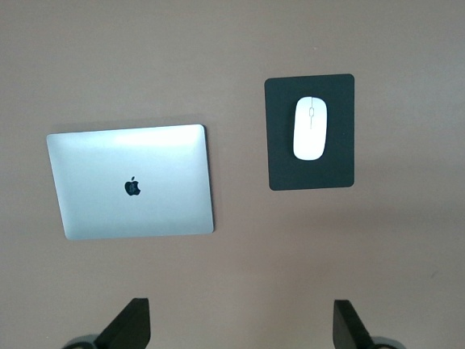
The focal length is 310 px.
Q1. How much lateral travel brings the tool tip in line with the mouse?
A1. Right 98 mm.

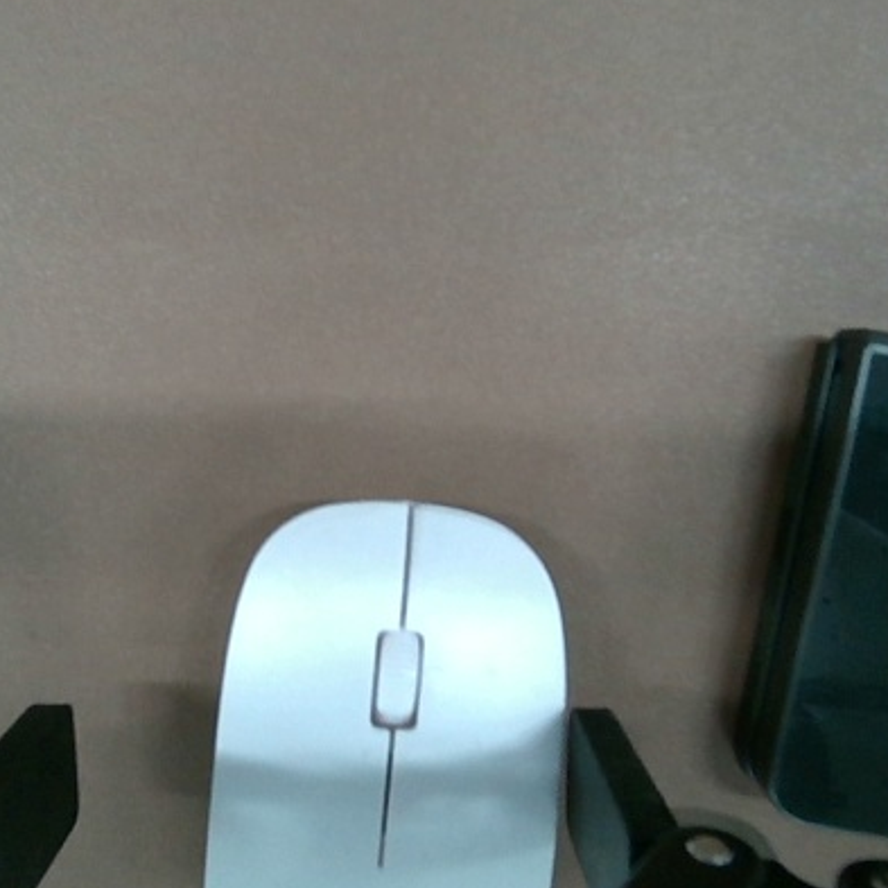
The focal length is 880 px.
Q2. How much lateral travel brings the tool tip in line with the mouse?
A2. Right 13 mm.

